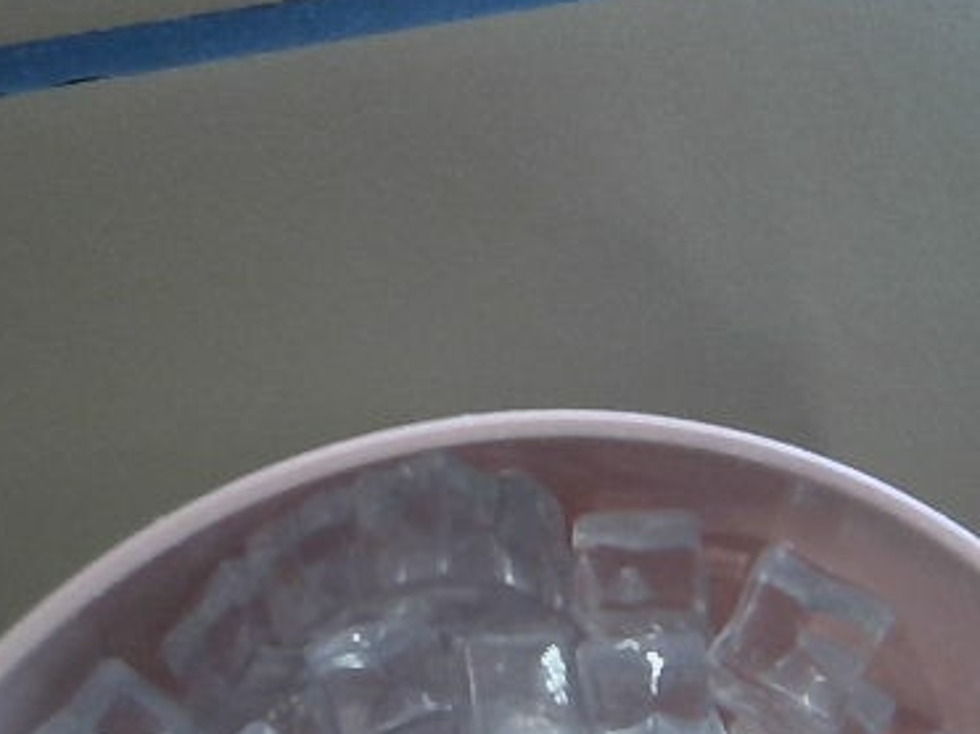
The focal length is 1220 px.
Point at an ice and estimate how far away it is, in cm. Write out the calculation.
Location: (637, 579)
Edges: (575, 575), (705, 569)
Span in pixels = sqrt((705 - 575)^2 + (575 - 569)^2) = 130 px
True span ≈ 2.2 cm
Depth = focal length * true span / span in pixels = 1220 * 2.2 / 130 = 20.6 cm
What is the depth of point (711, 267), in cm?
26.2
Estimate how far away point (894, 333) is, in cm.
26.5
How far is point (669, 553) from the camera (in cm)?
20.8
